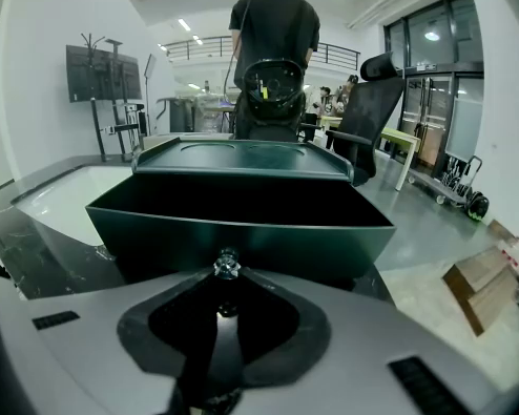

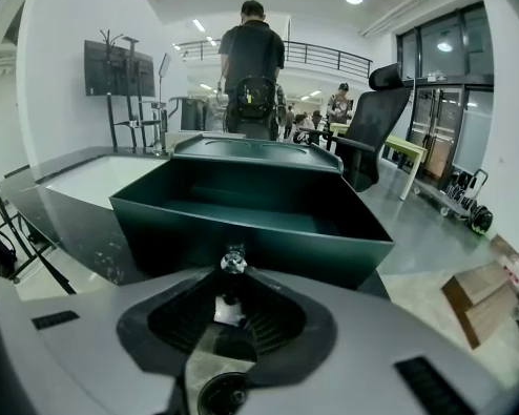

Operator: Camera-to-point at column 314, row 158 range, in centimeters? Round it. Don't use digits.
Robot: Twenty-four centimetres
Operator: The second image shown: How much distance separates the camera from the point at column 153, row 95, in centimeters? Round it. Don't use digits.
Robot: One hundred sixty-eight centimetres
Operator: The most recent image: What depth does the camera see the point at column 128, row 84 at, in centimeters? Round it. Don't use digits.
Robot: One hundred seventeen centimetres
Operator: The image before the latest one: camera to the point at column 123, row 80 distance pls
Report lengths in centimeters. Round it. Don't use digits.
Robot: One hundred sixteen centimetres
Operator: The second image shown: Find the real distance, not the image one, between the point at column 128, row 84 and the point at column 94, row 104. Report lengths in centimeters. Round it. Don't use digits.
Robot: Fifty centimetres
